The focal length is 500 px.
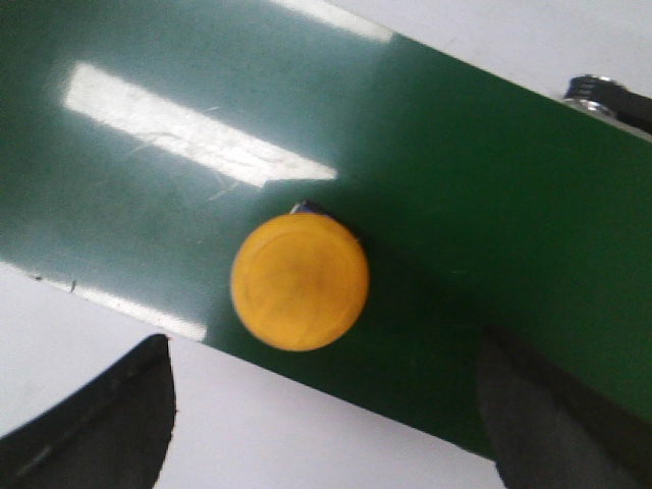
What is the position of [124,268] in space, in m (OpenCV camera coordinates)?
(-0.082, 0.015, 0.209)

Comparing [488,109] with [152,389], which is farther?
[488,109]

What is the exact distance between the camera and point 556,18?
0.910 ft

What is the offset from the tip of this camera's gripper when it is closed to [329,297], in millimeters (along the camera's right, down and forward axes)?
(-1, -12, 35)

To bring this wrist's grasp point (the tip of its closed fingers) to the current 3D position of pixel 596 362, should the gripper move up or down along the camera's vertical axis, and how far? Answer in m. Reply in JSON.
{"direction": "down", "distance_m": 0.023}

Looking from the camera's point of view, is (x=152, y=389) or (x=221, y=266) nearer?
(x=152, y=389)

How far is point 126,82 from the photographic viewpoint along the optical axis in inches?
8.03

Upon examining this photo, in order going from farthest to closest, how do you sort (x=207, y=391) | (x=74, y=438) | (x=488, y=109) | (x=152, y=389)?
(x=207, y=391)
(x=488, y=109)
(x=152, y=389)
(x=74, y=438)

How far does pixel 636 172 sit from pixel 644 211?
0.055 ft

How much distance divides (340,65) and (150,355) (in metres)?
0.145

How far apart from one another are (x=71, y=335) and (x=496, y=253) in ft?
0.761

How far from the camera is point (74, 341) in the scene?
0.285 m

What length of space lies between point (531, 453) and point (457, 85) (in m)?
0.153

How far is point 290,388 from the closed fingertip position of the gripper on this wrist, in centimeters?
18.1

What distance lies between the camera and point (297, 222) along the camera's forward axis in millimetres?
154

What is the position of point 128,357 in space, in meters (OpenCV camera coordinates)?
(-0.038, 0.024, 0.099)

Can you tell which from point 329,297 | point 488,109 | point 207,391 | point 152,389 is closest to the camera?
point 152,389

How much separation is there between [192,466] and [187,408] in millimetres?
34

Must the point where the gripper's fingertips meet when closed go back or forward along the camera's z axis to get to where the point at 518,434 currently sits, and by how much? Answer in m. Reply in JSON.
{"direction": "back", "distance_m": 0.021}

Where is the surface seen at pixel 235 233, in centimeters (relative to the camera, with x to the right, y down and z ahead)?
(-3.6, 0.0, 20.8)

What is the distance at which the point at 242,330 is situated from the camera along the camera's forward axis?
0.211 metres

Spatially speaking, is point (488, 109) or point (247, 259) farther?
point (488, 109)

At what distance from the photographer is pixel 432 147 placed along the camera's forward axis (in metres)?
0.207

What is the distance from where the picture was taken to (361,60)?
0.204 m

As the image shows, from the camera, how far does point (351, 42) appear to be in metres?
0.204

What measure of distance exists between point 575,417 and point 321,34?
0.171m

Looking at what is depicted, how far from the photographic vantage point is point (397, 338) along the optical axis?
213 mm
